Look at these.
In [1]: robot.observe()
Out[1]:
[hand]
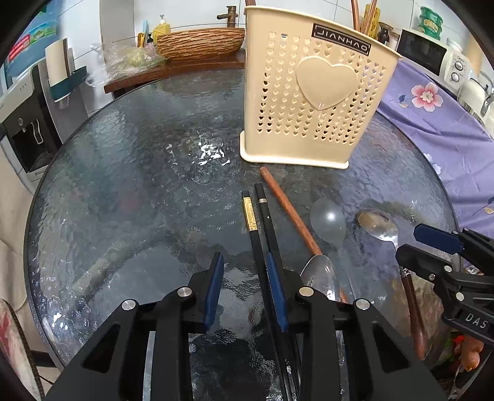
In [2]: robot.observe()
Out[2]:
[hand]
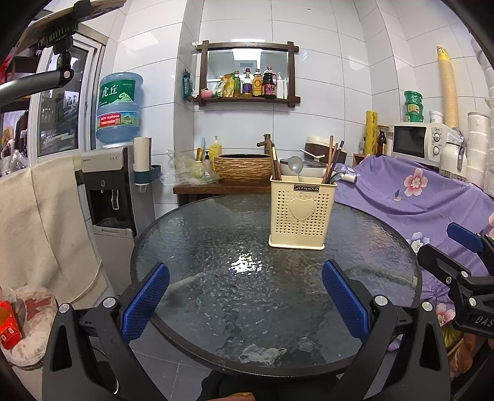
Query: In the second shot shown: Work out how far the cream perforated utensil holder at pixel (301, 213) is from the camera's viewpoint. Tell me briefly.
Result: Close to 0.393 m.
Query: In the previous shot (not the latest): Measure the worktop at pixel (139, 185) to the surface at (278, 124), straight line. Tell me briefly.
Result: 0.154 m
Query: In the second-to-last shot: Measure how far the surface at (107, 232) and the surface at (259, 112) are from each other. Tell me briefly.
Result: About 0.179 m apart.
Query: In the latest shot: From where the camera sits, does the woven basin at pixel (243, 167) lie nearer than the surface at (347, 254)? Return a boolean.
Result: false
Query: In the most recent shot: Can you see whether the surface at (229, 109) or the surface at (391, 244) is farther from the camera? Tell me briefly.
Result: It's the surface at (229, 109).
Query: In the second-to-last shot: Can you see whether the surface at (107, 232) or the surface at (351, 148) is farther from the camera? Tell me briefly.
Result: Looks like the surface at (351, 148).
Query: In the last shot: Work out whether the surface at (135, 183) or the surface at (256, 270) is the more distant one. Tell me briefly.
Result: the surface at (135, 183)
